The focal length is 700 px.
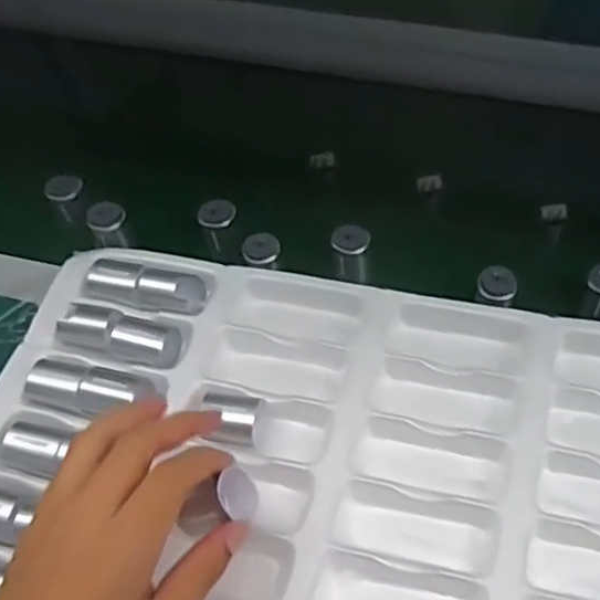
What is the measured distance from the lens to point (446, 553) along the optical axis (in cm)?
37.4

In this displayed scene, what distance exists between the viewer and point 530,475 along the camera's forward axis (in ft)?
1.243

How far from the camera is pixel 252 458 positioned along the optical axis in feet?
1.357

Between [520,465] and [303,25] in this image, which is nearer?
[520,465]

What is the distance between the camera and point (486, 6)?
2.487 m

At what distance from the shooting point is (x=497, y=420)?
0.414m

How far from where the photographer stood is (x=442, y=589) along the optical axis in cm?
36.0

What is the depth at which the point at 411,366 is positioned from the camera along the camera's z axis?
1.487 feet

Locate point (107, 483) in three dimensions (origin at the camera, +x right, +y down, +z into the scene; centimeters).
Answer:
(-8.6, 8.5, 31.6)

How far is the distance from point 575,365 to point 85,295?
33.3 centimetres

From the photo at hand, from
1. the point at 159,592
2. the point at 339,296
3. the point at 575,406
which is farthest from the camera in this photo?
the point at 339,296

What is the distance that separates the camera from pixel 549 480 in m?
0.392

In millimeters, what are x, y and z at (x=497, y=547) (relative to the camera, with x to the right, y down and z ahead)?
(109, 136, 357)

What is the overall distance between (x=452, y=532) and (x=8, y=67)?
1.172 meters

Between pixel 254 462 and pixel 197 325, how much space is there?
11.1cm

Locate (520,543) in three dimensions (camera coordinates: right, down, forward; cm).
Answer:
(12.2, 13.3, 35.5)

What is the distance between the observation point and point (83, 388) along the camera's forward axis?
1.465ft

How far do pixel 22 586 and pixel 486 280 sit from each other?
0.366m

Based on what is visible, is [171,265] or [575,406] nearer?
[575,406]

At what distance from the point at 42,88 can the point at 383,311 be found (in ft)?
3.294

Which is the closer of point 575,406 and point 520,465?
point 520,465

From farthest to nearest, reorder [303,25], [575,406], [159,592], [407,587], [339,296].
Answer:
[303,25] → [339,296] → [575,406] → [407,587] → [159,592]

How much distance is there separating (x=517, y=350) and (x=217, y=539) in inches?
9.16
